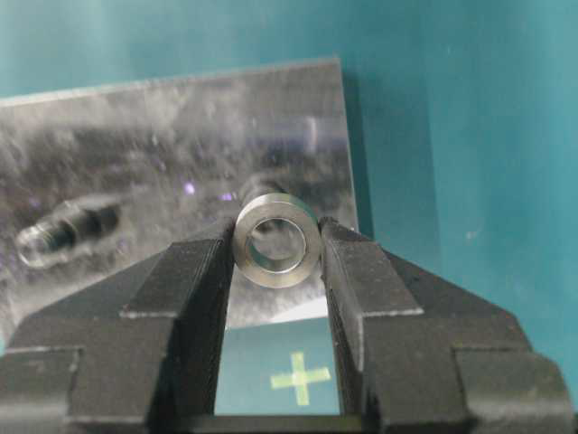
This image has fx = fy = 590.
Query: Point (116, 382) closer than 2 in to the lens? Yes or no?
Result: no
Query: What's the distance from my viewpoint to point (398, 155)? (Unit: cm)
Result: 25.2 cm
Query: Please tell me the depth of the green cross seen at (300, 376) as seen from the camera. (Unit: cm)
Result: 26.6 cm
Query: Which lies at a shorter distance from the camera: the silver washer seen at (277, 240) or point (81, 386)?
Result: point (81, 386)
